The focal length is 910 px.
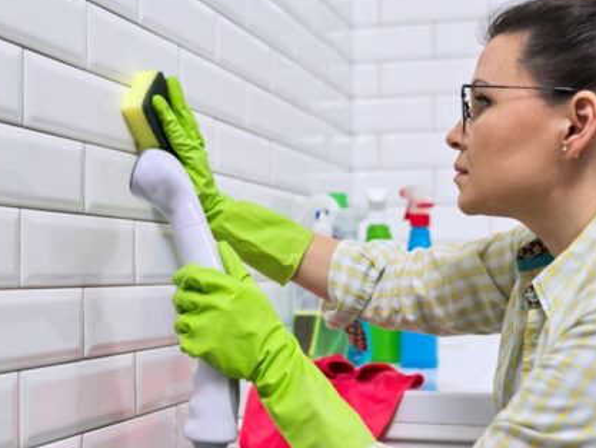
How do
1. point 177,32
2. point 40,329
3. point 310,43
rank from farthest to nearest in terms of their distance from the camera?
point 310,43, point 177,32, point 40,329

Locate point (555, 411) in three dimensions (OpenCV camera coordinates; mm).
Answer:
(239, 174, 837)

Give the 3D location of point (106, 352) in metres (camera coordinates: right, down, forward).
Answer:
(-0.22, 0.15, 1.04)

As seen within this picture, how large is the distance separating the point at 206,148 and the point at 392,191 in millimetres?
830

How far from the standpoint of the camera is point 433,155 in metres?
2.01

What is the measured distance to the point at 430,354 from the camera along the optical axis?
171cm

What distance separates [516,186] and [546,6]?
22 centimetres

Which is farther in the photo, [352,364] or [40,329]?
[352,364]

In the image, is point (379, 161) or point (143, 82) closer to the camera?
point (143, 82)

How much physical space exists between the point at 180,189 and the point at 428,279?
1.43 ft

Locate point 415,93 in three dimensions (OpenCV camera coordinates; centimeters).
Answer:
(26, -29, 204)

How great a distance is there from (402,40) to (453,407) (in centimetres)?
104

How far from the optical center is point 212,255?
981 millimetres

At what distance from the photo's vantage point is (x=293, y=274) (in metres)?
1.28

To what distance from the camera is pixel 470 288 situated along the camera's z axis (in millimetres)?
1276

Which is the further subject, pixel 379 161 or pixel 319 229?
pixel 379 161

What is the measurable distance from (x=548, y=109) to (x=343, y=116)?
0.99 m

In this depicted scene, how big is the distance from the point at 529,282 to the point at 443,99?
95 cm

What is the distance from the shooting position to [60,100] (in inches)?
37.5

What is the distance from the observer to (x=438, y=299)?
128 cm

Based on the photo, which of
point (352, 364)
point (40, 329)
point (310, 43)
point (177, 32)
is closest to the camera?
point (40, 329)

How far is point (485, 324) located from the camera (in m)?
1.29

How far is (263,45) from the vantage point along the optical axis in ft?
4.98
